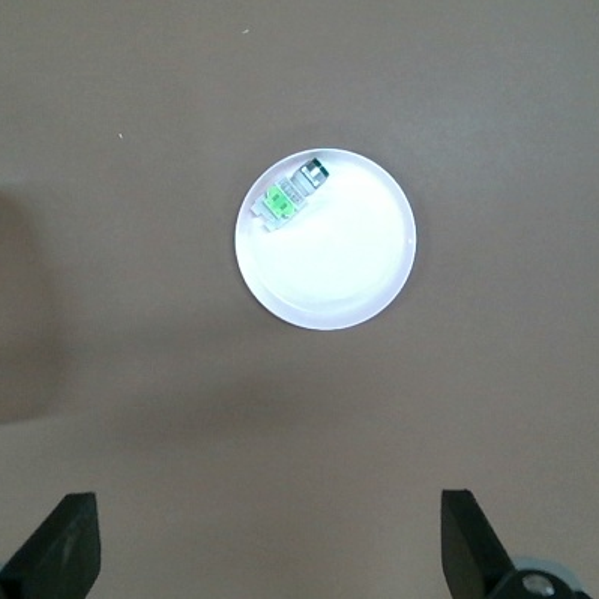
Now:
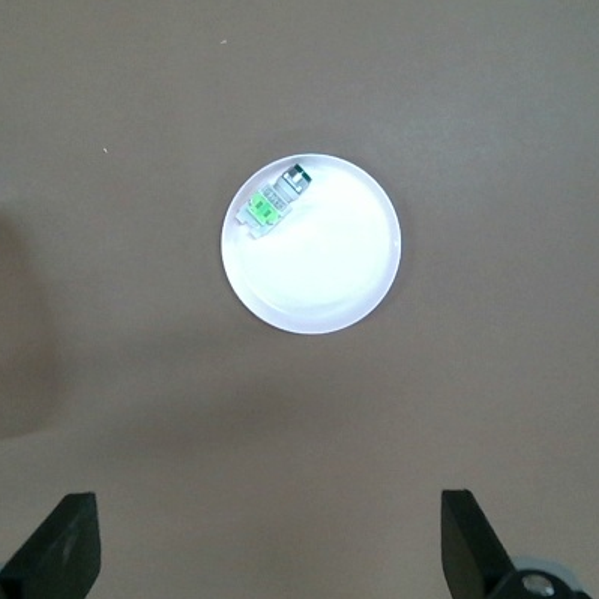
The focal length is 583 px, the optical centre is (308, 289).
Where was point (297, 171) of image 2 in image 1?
[315, 165]
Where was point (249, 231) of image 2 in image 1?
[264, 224]
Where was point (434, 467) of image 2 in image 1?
[436, 467]
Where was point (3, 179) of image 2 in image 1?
[15, 161]
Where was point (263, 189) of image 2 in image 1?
[280, 182]
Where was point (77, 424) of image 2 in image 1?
[80, 411]
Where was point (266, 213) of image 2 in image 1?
[282, 206]
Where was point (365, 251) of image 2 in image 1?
[379, 248]
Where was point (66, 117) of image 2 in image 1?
[82, 101]
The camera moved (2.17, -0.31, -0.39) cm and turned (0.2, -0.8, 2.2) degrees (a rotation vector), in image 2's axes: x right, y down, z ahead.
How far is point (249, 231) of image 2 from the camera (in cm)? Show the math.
Match in image 1: (264, 224)
Lens distortion: small
Corrected for the turn = (264, 224) rotated by (-0.2, 0.8, -2.2) degrees = (270, 228)
Disparity in x = 270 - 249 = 21 px
Pixels from centre = 270 - 308 = -38 px
Depth = (focal length * move right - pixels from centre * move ahead) / disparity = (583 * 2.17 - (-38) * (-0.39)) / 21 = (1265.11 - 14.82) / 21 = 1250.29 / 21 = 59.5 cm
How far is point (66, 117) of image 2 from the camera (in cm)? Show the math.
Match in image 1: (82, 101)
Lens distortion: small
Corrected for the turn = (82, 101) rotated by (-0.2, 0.8, -2.2) degrees = (85, 113)
Disparity in x = 85 - 66 = 19 px
Pixels from centre = 85 - 308 = -223 px
Depth = (focal length * move right - pixels from centre * move ahead) / disparity = (583 * 2.17 - (-223) * (-0.39)) / 19 = (1265.11 - 86.97) / 19 = 1178.14 / 19 = 62.0 cm
